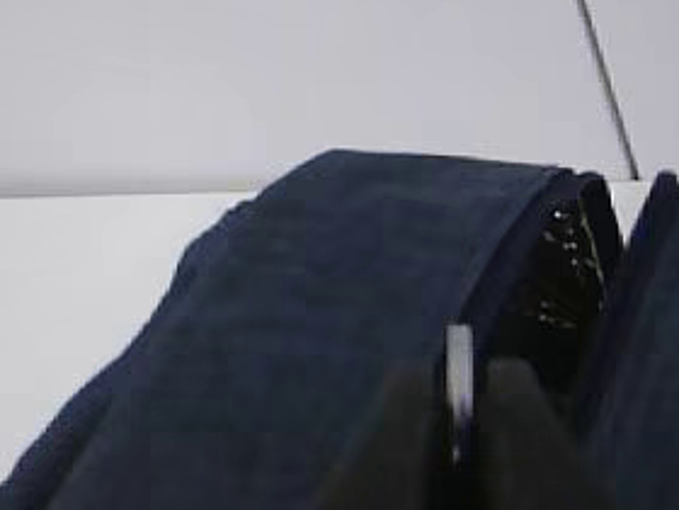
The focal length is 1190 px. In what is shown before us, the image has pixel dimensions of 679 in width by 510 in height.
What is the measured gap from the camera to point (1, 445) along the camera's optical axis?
544mm

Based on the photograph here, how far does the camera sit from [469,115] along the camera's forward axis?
20.55 inches

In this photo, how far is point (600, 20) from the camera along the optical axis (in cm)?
45.2

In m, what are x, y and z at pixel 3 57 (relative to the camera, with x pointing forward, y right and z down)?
(0.604, -0.164, -0.098)

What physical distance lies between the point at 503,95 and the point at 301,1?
0.095m

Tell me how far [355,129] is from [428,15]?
87mm

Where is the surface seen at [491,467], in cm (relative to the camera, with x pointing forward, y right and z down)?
(9.7, 1.2, 1.7)

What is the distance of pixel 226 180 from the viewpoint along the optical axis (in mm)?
621

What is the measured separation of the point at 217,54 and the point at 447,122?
110 mm

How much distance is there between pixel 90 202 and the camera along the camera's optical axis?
0.654 m

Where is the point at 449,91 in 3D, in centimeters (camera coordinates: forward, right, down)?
(51.4, 4.8, -7.1)

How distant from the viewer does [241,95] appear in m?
0.565

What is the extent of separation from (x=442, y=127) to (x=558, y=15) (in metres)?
0.092

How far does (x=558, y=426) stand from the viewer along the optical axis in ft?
0.337

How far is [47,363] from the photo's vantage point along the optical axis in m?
0.572

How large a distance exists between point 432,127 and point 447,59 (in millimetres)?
45

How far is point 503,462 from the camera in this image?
97mm
